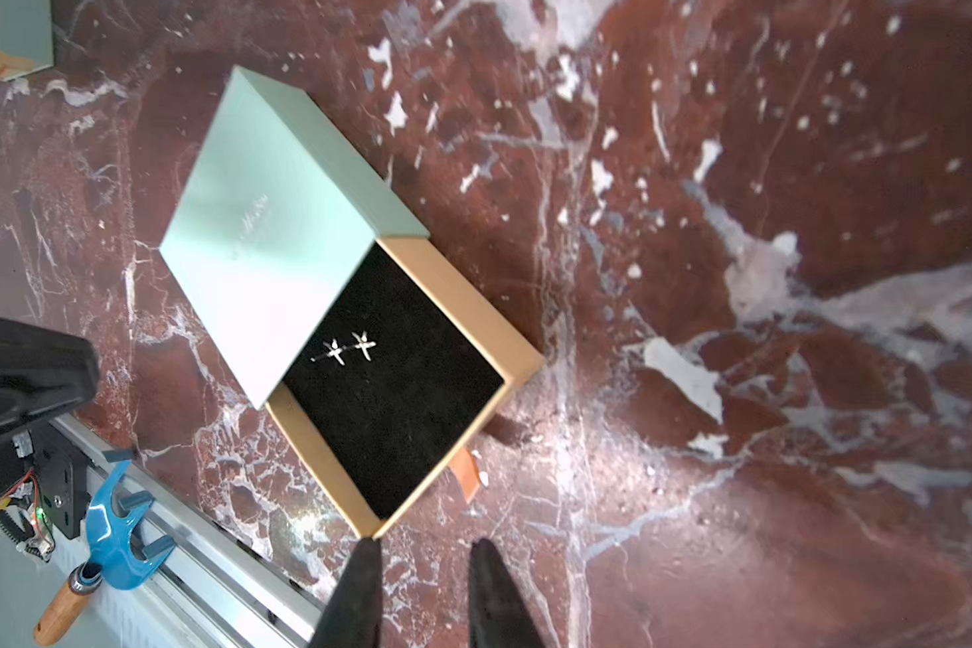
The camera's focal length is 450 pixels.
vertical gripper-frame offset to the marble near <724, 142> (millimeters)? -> 69 up
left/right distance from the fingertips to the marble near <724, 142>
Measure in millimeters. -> 84 right
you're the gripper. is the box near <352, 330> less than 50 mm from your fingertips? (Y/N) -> N
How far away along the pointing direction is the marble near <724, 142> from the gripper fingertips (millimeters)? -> 68
